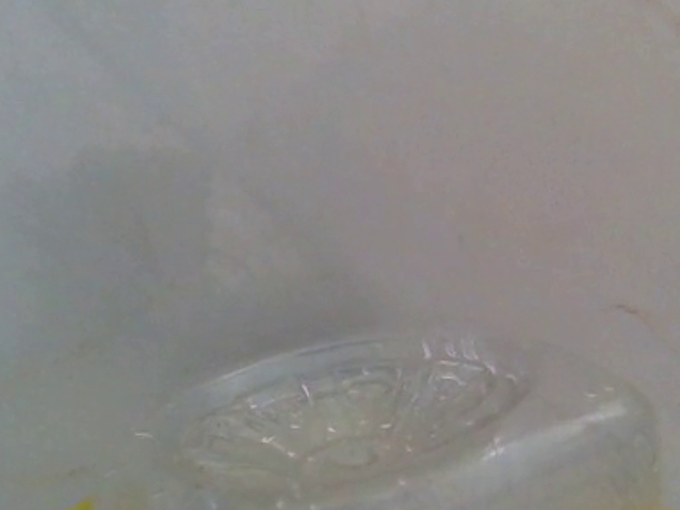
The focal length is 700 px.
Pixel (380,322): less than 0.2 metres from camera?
yes

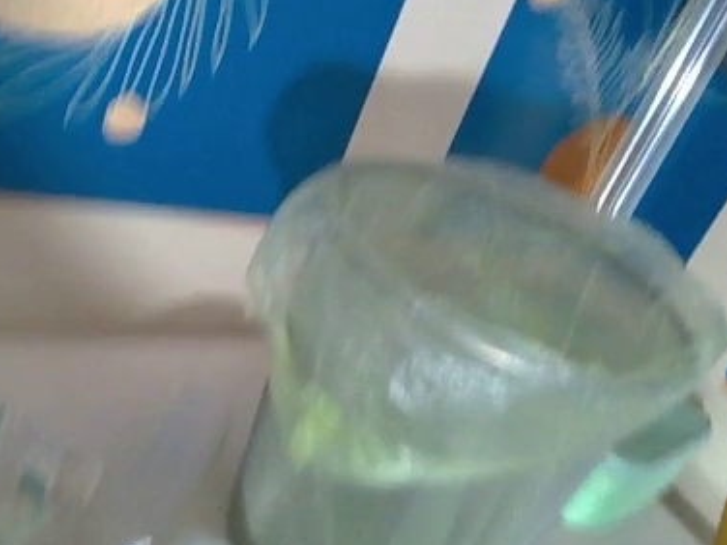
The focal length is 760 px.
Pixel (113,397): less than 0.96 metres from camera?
yes

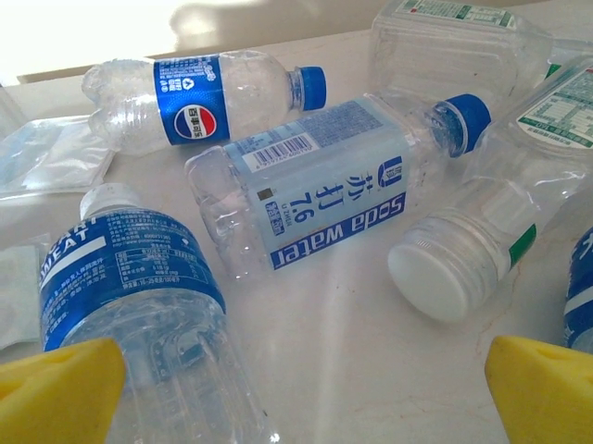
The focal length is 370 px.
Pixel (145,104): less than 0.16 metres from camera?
no

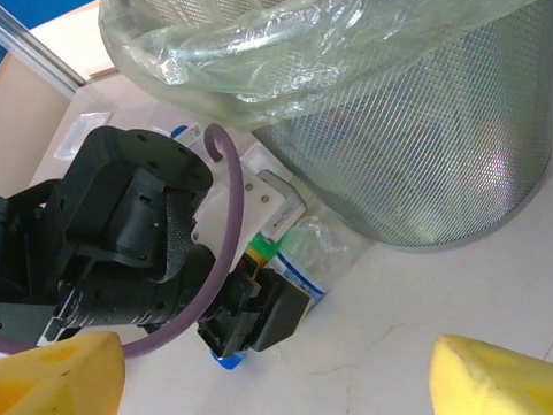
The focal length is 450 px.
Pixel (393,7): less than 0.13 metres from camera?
no

